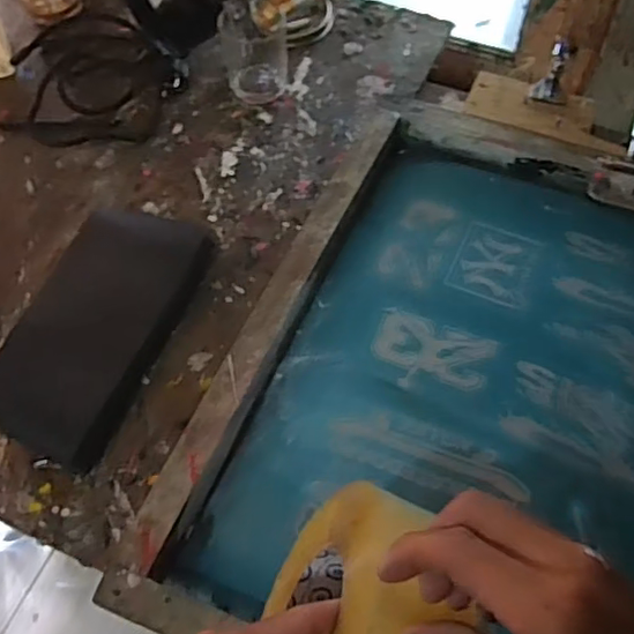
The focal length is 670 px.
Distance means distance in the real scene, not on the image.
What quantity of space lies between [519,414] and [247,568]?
26.2 centimetres

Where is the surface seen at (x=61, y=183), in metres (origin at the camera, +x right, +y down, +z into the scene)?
(-0.266, -0.138, 0.717)

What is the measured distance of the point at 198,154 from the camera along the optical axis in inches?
28.86

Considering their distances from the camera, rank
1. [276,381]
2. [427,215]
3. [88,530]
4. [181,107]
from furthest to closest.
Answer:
1. [181,107]
2. [427,215]
3. [276,381]
4. [88,530]

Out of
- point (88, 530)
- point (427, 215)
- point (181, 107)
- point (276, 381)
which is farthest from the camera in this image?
point (181, 107)

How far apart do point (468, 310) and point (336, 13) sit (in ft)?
1.400

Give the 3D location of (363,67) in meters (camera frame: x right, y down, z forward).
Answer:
(0.054, -0.285, 0.785)

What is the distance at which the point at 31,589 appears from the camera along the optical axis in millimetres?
1079

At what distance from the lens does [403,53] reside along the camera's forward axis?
2.592ft

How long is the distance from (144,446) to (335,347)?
0.624 feet

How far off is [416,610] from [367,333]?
14.31 inches

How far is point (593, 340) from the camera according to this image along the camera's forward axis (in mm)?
603

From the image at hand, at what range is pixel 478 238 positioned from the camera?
660 millimetres

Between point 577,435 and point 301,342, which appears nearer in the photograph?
point 577,435

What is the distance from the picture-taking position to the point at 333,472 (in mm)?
554

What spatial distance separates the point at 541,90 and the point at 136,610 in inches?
24.24

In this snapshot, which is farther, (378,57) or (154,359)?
(378,57)

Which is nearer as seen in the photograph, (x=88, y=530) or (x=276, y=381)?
(x=88, y=530)

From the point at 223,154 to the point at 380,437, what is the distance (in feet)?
1.179

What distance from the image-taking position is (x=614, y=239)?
0.647 metres

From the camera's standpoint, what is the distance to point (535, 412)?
569mm

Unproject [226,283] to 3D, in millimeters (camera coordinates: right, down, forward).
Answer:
(-87, -31, 654)

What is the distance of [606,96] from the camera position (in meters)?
0.805
